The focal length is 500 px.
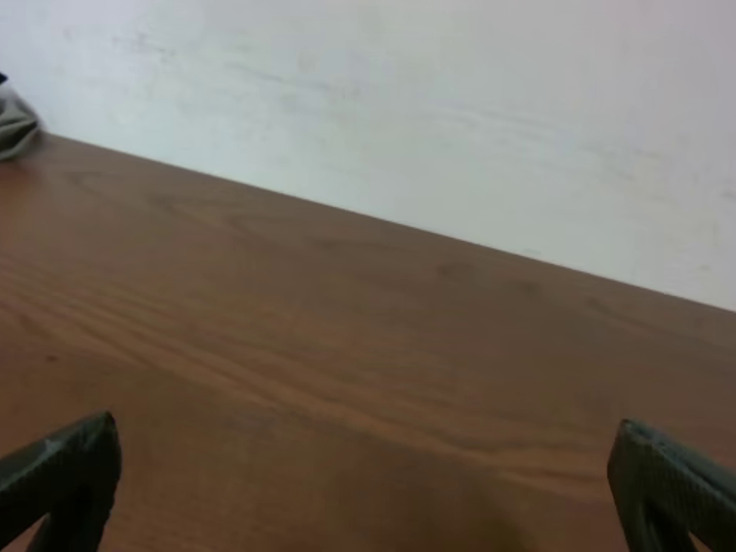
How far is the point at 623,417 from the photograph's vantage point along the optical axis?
37.8 centimetres

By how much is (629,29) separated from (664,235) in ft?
0.720

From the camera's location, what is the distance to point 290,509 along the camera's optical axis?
0.265 meters

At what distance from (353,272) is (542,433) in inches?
9.01

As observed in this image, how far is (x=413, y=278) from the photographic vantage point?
50.5cm

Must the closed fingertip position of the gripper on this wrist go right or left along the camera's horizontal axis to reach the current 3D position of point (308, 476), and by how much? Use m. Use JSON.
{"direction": "left", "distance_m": 0.033}

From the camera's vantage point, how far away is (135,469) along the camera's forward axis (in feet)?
0.882

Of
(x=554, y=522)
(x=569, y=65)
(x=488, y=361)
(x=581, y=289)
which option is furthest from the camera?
(x=581, y=289)

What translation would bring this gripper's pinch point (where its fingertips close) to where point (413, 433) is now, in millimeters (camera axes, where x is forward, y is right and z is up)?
(233, 31, -69)

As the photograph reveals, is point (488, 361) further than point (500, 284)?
No

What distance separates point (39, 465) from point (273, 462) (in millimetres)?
228

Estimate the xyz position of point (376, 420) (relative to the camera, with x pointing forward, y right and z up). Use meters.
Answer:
(0.331, 0.006, -0.096)

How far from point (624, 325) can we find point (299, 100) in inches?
16.80

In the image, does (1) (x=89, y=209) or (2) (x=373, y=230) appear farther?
(2) (x=373, y=230)

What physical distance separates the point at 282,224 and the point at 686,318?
451 mm

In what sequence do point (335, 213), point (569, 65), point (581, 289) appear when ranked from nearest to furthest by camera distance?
point (569, 65)
point (581, 289)
point (335, 213)

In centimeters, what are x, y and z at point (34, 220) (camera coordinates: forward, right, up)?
(47.0, -31.9, 5.3)

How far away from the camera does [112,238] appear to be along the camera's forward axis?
18.45 inches

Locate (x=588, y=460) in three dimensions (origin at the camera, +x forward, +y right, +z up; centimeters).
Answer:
(33.4, 14.8, -12.4)

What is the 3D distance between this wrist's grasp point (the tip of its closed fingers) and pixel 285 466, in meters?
0.213

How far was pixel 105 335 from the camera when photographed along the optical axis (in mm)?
354

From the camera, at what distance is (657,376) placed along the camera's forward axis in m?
0.433

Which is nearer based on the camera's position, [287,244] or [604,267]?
[287,244]

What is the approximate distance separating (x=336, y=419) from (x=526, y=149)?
369mm

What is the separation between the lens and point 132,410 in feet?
0.993

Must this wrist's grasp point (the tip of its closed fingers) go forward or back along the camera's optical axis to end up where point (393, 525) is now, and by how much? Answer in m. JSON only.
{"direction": "forward", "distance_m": 0.174}

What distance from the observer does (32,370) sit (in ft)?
1.031
